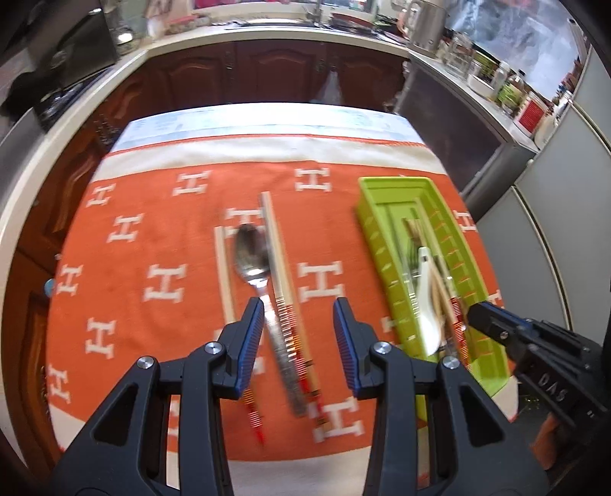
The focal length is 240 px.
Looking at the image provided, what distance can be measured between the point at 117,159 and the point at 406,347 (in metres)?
0.54

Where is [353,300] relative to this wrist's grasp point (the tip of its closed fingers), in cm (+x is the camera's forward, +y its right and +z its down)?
(11.4, 5.8, 3.0)

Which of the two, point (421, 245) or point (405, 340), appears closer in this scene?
point (405, 340)

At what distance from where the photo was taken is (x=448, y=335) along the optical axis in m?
0.22

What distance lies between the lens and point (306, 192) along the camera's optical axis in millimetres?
314

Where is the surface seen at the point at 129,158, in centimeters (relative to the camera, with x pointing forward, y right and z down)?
(32.7, -30.7, -14.8)

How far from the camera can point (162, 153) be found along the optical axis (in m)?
0.33

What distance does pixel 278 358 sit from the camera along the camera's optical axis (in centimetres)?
20.5

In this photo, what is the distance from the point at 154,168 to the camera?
316 millimetres

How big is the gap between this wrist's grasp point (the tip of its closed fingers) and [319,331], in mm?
112

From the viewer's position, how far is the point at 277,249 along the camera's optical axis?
262mm

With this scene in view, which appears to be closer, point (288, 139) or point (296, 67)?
point (288, 139)

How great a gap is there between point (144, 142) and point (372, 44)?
90.0 cm

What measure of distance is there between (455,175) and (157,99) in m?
1.17

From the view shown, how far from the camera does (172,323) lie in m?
0.21

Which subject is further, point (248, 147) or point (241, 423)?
point (248, 147)

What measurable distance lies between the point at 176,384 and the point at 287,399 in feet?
0.53

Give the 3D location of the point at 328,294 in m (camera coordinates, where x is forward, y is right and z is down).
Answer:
(0.246, 0.031, 0.057)

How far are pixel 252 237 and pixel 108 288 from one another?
0.20 metres

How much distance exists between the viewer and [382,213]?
30.8cm

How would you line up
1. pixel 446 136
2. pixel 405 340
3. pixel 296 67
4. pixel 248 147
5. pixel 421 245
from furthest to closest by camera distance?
1. pixel 296 67
2. pixel 446 136
3. pixel 248 147
4. pixel 421 245
5. pixel 405 340

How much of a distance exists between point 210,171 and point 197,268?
15.2 cm

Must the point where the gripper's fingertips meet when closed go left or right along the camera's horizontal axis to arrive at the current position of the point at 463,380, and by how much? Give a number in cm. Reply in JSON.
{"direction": "right", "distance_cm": 5.4}

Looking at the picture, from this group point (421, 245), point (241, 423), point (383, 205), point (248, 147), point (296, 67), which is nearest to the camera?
point (241, 423)

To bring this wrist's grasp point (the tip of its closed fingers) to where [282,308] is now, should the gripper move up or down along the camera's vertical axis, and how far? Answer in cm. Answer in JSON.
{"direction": "down", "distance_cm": 3.4}

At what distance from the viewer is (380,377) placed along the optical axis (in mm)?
66

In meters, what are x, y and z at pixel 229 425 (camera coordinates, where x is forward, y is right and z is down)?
(0.165, -0.067, 0.175)
